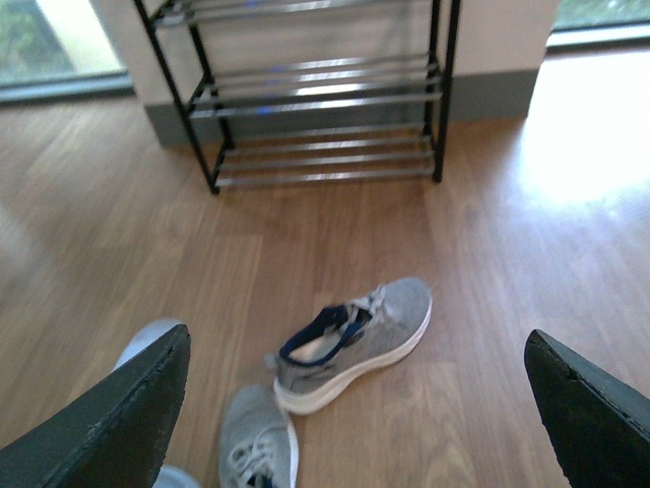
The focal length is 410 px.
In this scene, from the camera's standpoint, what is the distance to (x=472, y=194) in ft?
2.69

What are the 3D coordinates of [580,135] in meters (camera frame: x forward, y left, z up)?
(0.942, -0.599, 0.266)

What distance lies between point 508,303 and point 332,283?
28.4 centimetres

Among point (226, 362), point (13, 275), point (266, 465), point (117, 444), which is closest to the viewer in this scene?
point (117, 444)

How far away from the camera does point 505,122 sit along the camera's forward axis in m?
1.02

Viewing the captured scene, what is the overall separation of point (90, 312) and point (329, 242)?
44.4 centimetres

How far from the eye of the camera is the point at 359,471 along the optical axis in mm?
497

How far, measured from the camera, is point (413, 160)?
932 millimetres

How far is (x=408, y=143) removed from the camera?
0.98 m

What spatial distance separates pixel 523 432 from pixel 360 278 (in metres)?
0.33

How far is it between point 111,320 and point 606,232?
888mm

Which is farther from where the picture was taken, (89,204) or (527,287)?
(89,204)

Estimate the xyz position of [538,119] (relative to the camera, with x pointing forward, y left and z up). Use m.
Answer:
(1.013, -0.539, 0.326)

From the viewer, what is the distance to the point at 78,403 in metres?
0.07

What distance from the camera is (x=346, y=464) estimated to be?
50.3 cm

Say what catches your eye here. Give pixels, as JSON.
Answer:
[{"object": "rack", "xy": [325, 102]}]

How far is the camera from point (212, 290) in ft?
2.33

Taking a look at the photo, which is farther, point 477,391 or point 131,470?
point 477,391
